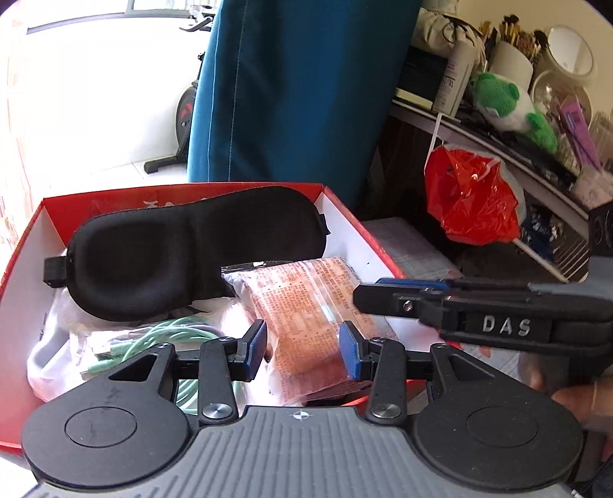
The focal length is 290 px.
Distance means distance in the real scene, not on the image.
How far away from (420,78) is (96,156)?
183.5cm

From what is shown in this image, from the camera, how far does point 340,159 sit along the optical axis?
43.1 cm

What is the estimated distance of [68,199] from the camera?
0.665 ft

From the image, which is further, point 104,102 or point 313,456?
point 104,102

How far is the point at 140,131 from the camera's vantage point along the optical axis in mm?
1523

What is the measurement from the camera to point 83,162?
1345 millimetres

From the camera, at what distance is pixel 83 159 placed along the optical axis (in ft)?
4.378

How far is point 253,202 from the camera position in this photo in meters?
0.247

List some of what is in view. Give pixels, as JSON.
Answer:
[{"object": "red box", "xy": [345, 209]}, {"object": "mint-green cable", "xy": [153, 337]}]

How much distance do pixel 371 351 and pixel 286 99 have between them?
1.171 feet

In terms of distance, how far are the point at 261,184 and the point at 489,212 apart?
30.3cm

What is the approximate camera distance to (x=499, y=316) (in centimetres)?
10.1

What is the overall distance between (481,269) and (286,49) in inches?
23.30

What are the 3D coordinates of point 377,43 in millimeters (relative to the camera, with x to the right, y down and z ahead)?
(101, -291, 297)

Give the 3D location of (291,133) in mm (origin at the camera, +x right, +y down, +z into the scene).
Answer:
(-15, -181, 388)

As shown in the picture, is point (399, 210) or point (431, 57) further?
point (399, 210)

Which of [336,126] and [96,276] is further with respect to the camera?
[336,126]

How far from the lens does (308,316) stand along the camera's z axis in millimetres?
186
